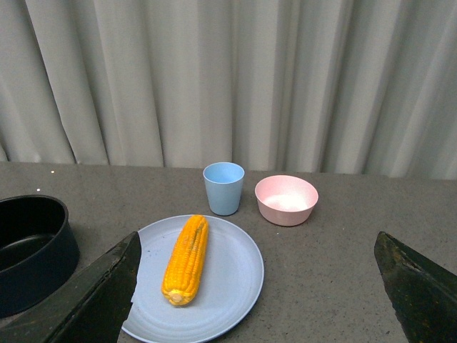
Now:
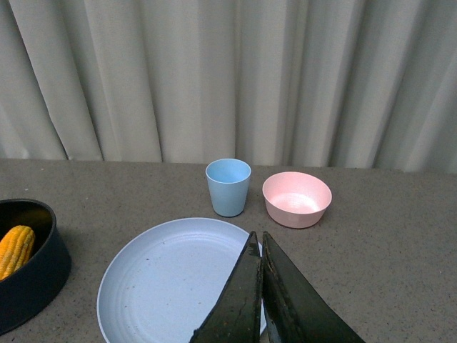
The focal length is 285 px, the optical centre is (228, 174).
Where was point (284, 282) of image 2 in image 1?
on the gripper
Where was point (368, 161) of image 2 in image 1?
[356, 167]
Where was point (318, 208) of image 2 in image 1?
[305, 207]
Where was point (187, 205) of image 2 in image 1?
[186, 205]
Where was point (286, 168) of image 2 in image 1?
[279, 172]
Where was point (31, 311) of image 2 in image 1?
[44, 293]
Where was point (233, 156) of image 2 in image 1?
[229, 161]
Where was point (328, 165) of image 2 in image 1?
[320, 171]
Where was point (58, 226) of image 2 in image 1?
[69, 220]
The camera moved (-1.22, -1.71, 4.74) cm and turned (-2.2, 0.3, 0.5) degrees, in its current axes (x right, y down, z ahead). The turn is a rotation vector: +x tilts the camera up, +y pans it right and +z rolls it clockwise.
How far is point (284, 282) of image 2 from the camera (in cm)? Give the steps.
Match in image 1: it moves with the camera, so can't triangulate
Depth by eye ≈ 7.4 cm
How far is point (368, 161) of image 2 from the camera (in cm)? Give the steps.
Match in image 1: (356, 167)
Lens distortion: small
With the camera's turn undone = (356, 167) rotated by (2.2, -0.3, -0.5) degrees = (354, 155)
Disparity in x = 354 - 368 = -14 px
Pixels from centre = 354 - 228 = 126 px
Depth = (focal length × move right - pixels from centre × move ahead) / disparity = (285 × (-1.22) - 126 × 4.74) / (-14) = (-347.7 - 597.24) / (-14) = -944.94 / (-14) = 67.5 cm
